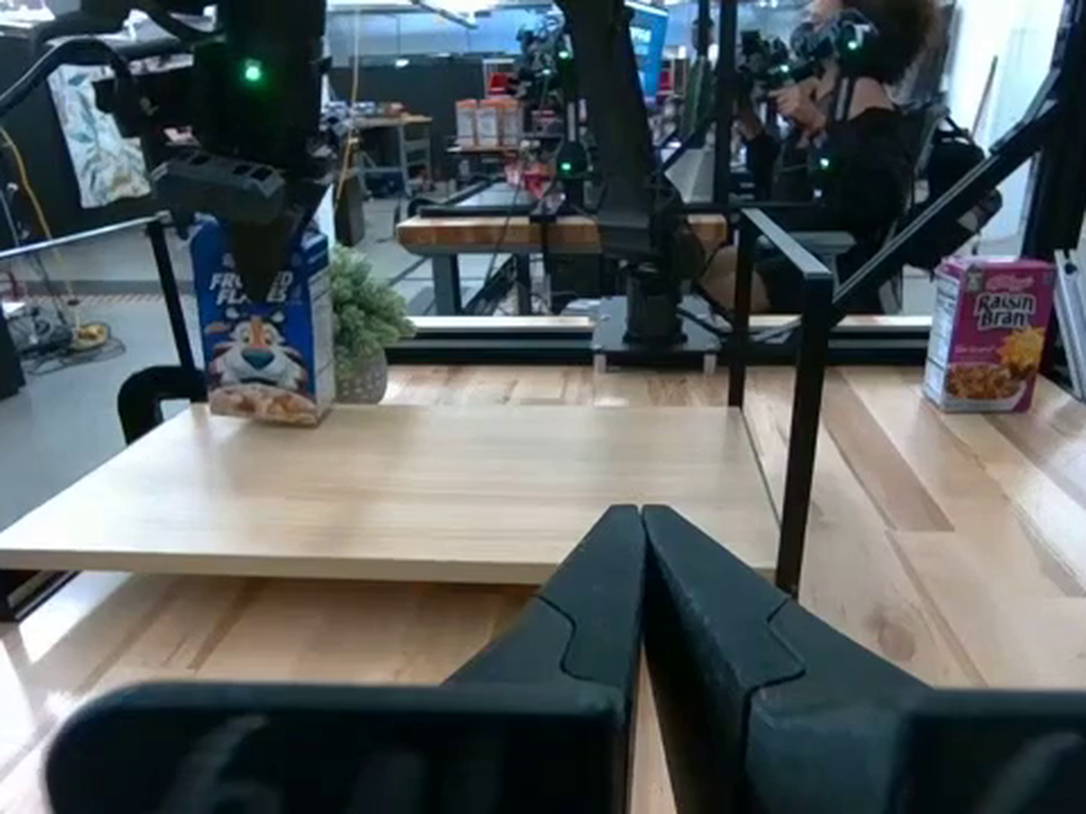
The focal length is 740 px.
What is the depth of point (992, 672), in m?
0.331
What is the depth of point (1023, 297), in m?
0.570
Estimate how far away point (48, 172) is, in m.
3.906
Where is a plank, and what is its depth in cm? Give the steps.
Pixel: (392, 489)
Endpoints: (35, 510), (761, 474)
Size in pixels = √((761 − 35)² + (510 − 474)²) = 727 px
Physical size ≈ 40.6 cm
Distance from the camera = focal length × physical size ÷ size in pixels = 740 × 40.6 ÷ 727 = 41.3 cm
